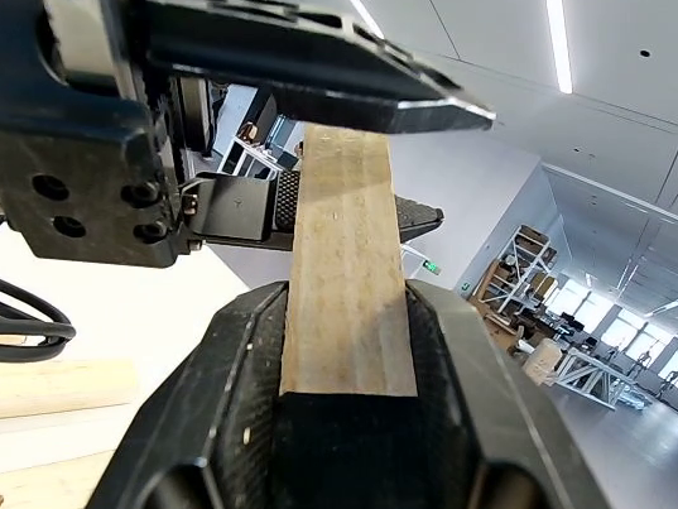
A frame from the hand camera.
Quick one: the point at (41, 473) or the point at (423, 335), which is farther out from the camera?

the point at (41, 473)

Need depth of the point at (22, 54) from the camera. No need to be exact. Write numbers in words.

eight centimetres

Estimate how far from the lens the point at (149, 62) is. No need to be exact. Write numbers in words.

eight centimetres

